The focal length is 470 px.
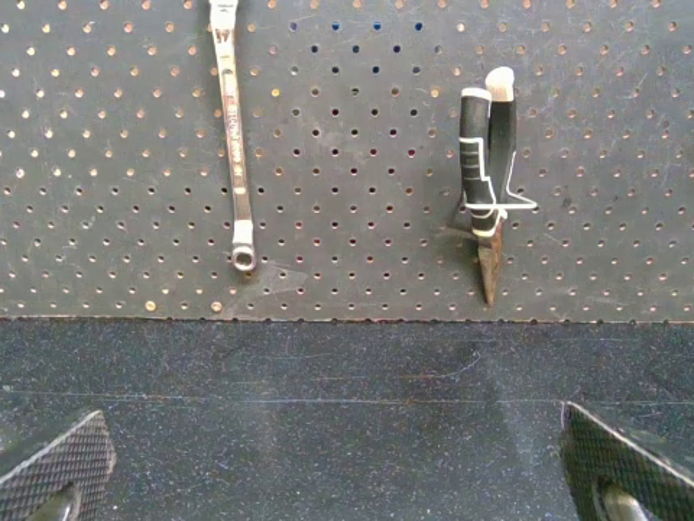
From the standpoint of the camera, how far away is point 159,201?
1.076 ft

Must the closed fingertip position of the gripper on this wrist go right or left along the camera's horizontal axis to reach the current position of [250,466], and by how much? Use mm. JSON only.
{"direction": "left", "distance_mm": 49}

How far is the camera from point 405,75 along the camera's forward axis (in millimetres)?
302

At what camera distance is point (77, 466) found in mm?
86

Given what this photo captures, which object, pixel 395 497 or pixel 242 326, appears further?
pixel 242 326

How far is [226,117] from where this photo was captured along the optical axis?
0.300 metres

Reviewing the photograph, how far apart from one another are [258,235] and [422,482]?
0.194m

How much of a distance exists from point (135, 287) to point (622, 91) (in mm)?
367

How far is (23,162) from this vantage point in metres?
0.315

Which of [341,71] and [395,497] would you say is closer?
[395,497]

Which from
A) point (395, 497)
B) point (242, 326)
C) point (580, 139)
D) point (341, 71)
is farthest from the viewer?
point (242, 326)

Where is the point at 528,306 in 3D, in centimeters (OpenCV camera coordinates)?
(14.0, 3.5, 36.9)

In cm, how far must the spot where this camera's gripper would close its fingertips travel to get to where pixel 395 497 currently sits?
17.6

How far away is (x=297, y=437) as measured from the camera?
275 millimetres

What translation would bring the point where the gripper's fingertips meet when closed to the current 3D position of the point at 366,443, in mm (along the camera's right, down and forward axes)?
(16, 71, 178)

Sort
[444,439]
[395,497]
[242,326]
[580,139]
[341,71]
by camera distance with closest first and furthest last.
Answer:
[395,497], [444,439], [341,71], [580,139], [242,326]

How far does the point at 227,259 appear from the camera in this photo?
1.136 feet

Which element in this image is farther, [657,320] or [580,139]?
[657,320]

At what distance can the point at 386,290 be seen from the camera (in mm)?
359

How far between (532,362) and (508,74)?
0.193 m

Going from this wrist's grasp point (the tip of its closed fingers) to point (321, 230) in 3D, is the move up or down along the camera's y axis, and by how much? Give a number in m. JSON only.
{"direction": "up", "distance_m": 0.057}

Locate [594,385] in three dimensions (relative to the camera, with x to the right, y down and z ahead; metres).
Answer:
(0.164, 0.083, 0.317)

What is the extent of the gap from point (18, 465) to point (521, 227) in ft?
1.086

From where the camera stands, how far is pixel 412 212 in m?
0.336

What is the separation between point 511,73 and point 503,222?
0.340 ft

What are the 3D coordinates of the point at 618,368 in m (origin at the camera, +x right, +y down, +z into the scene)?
(0.188, 0.075, 0.333)

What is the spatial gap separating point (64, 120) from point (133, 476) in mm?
232
